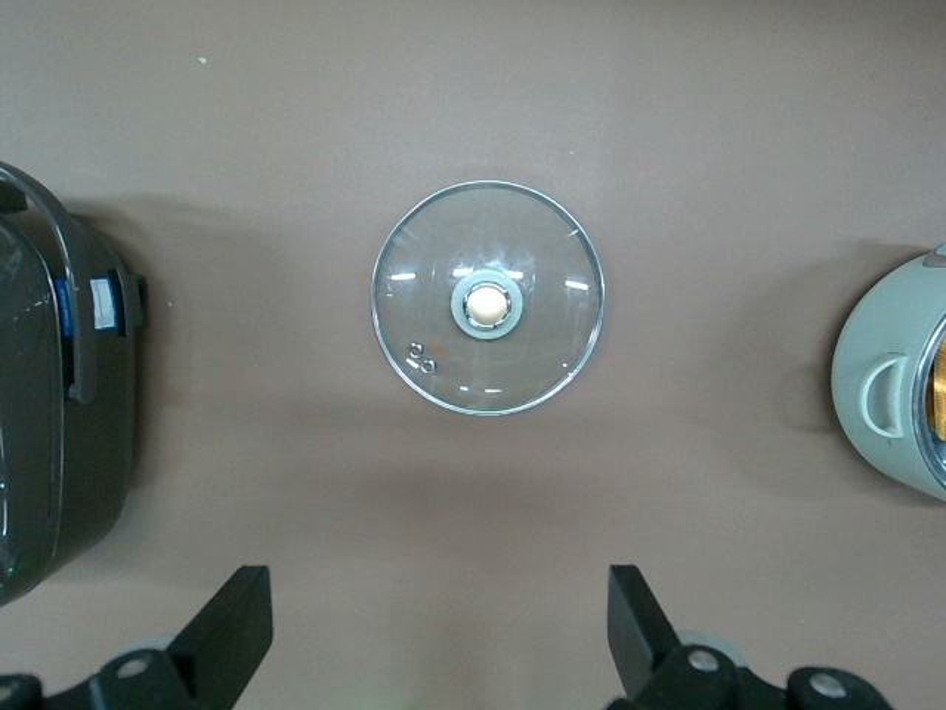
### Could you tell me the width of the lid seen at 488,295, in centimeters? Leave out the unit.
23.9

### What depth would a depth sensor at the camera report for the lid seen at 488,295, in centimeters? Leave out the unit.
57.5

